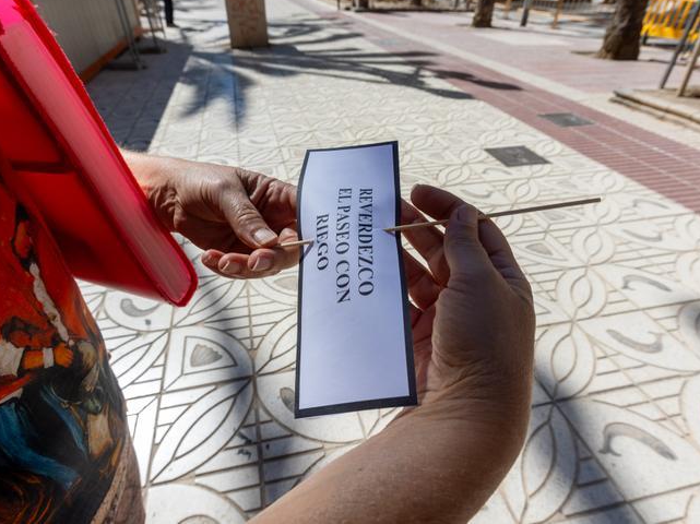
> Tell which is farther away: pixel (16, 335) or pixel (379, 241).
Pixel (379, 241)
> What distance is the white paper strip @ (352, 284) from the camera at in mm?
321 mm
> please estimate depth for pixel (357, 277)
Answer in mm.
322 mm
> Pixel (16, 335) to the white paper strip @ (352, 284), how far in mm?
187 mm
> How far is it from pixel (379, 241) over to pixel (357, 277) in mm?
30 mm
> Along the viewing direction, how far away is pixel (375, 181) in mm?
358 mm
